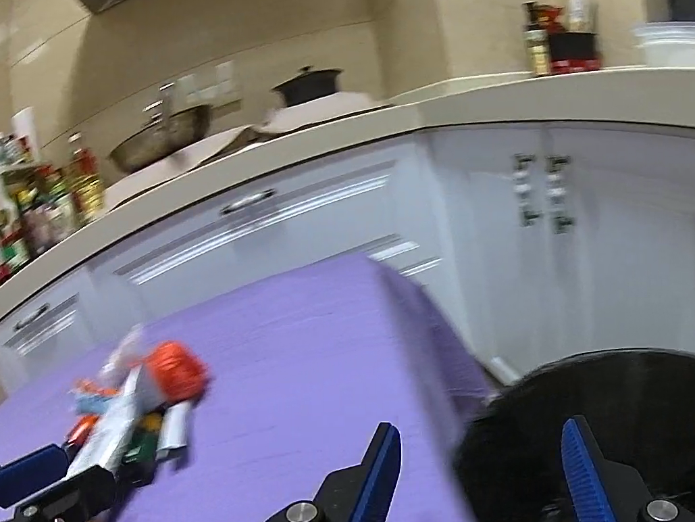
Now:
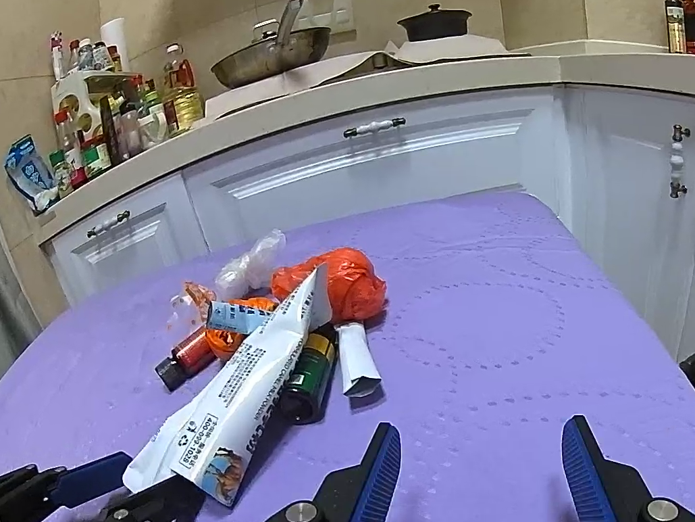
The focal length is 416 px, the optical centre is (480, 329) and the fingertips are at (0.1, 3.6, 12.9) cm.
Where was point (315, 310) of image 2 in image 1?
[145, 396]
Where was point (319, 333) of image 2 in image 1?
[155, 413]
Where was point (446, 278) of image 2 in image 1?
[260, 354]
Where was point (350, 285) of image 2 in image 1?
[169, 373]
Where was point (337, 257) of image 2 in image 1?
[163, 350]
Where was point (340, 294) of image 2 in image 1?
[165, 381]
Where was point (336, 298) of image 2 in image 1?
[164, 384]
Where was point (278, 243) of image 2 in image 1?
[140, 336]
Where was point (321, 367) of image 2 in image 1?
[152, 441]
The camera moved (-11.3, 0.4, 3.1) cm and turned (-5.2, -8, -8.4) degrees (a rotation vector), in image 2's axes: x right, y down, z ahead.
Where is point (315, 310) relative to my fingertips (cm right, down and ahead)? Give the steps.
In image 1: (145, 396)
Lens distortion: too large to triangulate
Estimated depth ≈ 21.6 cm
Right of the camera ≈ -9.1 cm
Down from the camera ≈ -1.1 cm
Offset = (right, down, depth) - fingertips = (-9.1, -1.1, 21.6) - (0.1, 3.6, 12.9) = (-9.2, -4.7, 8.7) cm
Between the fingers? no
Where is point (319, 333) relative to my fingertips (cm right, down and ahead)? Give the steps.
In image 1: (155, 413)
Lens distortion: too large to triangulate
Estimated depth ≈ 23.6 cm
Right of the camera ≈ -9.7 cm
Down from the camera ≈ 0.2 cm
Offset = (right, down, depth) - fingertips = (-9.7, 0.2, 23.6) - (0.1, 3.6, 12.9) = (-9.8, -3.4, 10.7) cm
Between the fingers? no
